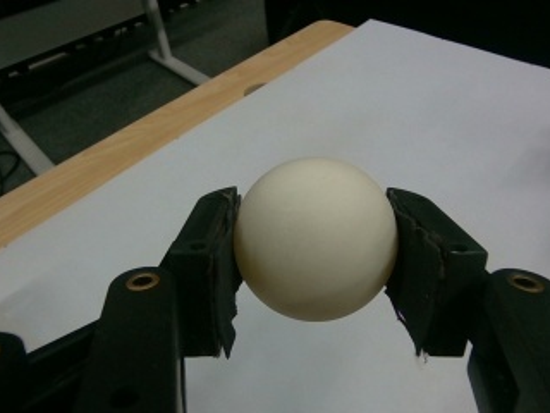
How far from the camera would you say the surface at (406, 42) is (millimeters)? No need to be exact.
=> 552 mm
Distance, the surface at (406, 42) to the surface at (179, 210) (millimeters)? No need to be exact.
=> 429 mm
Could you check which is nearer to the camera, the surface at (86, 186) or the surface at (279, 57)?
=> the surface at (86, 186)
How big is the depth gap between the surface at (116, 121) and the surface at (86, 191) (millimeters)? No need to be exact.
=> 1116 mm
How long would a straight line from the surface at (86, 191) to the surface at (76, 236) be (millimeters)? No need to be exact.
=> 87 mm
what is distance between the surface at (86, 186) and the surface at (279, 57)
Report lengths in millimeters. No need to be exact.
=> 345 mm
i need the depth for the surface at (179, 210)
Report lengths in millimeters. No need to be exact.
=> 351 mm
